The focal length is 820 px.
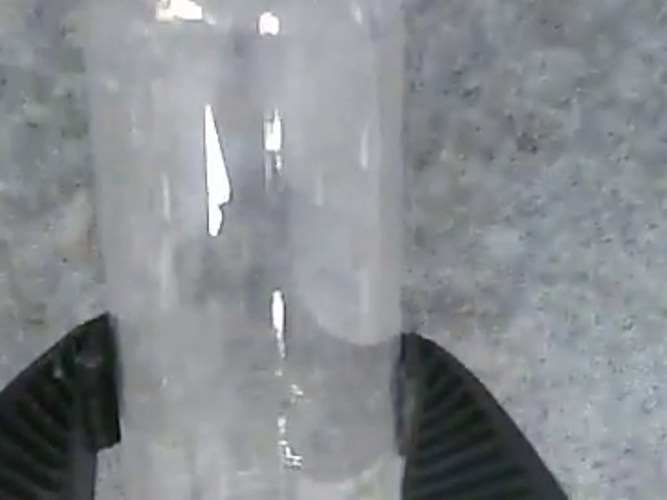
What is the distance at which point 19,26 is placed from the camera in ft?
0.439

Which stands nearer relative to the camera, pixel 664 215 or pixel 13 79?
pixel 13 79

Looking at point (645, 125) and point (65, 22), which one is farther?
point (645, 125)

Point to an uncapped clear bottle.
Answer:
(246, 240)

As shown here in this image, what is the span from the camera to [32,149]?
0.141 m

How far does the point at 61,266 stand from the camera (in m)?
0.149

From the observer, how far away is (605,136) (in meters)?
0.165

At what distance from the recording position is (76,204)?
0.479 ft

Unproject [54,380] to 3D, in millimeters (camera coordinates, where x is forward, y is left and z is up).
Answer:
(112, 39, -18)

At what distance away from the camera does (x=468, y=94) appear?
0.510 feet

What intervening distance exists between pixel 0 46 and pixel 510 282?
0.350 feet

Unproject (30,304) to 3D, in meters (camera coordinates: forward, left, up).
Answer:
(0.150, 0.056, -0.010)

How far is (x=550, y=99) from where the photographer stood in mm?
160

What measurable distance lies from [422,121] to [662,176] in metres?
0.052

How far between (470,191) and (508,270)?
1.9 centimetres

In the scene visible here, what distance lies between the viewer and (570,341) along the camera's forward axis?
0.179 meters
